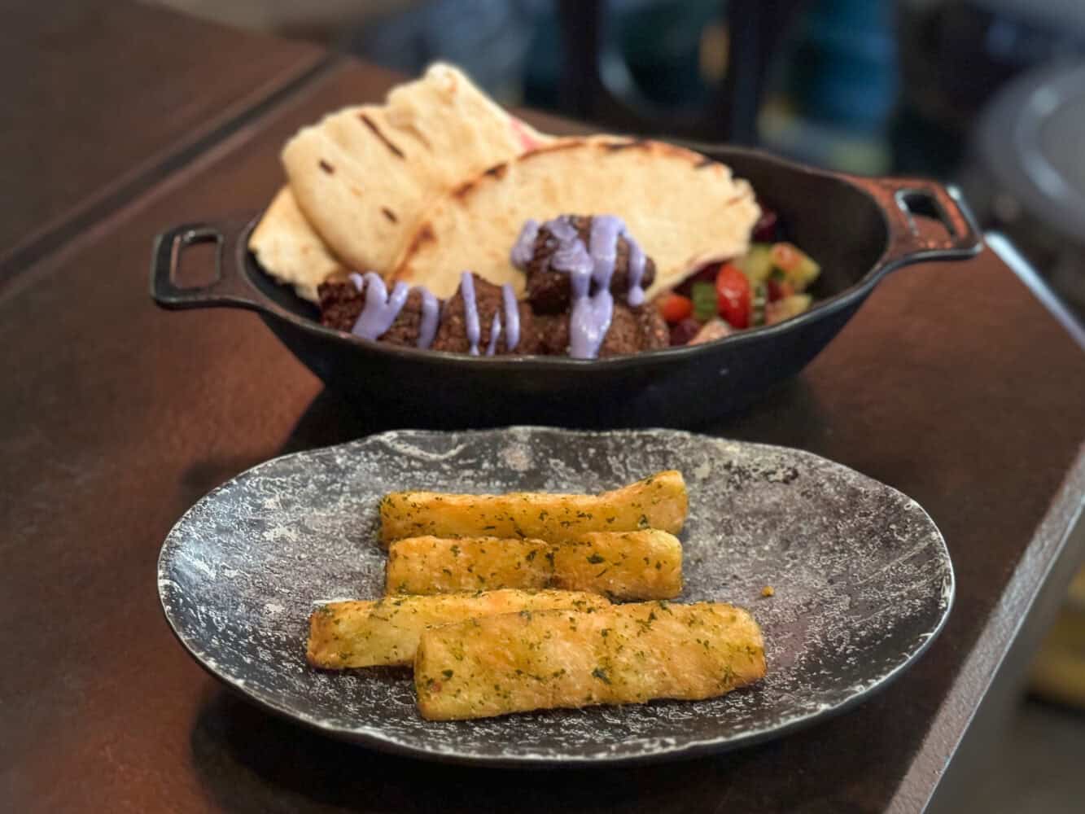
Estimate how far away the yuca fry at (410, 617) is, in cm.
54.4
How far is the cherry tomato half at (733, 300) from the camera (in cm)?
71.4
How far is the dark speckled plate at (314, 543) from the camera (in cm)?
57.1
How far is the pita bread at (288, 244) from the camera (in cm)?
71.2
